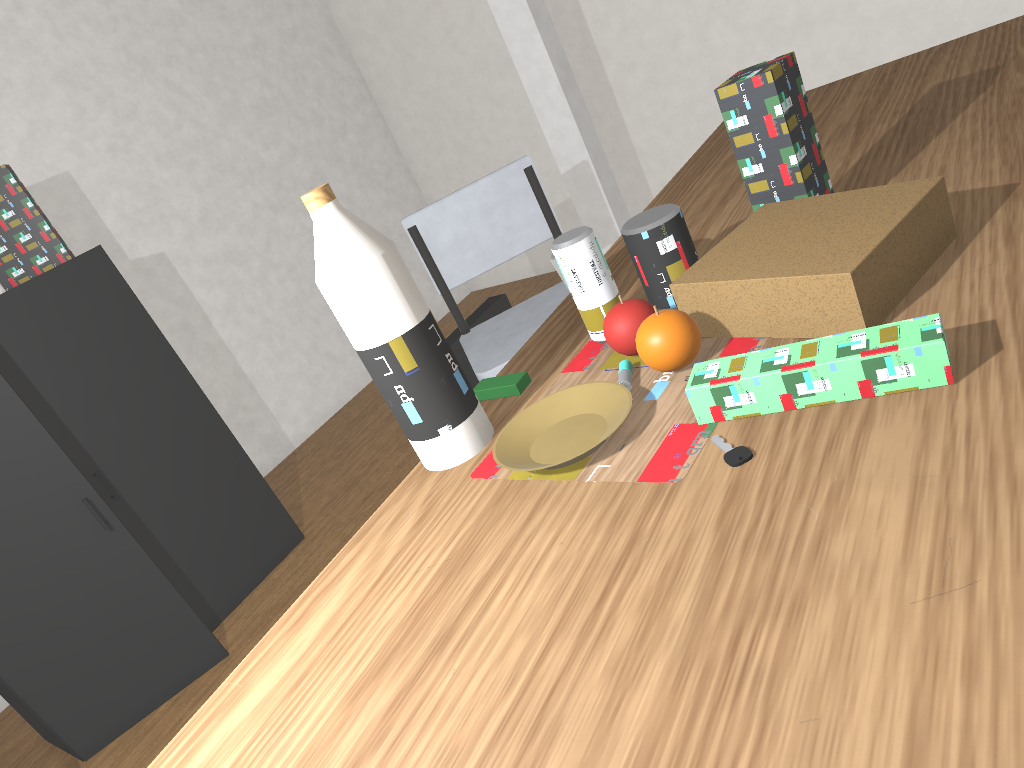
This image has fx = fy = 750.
Along the viewing direction, how far away is the box @ <823, 371>?

585 millimeters

Between the bottle @ <395, 335> and the spot at <40, 389>, which is nearer the lens?

The bottle @ <395, 335>

the can @ <659, 251> further than 500 millimeters from cam
Yes or no?

Yes

Kindly provide the distance between the battery @ <625, 374> and the can @ <659, 251>.

177 millimeters

Quick one: depth of the spot at <652, 359>?

742 millimeters

Measure the straight-line distance from the box @ <823, 371> to the spot at <652, 359>.

189 millimeters

distance camera the battery @ <625, 374>

774 millimeters

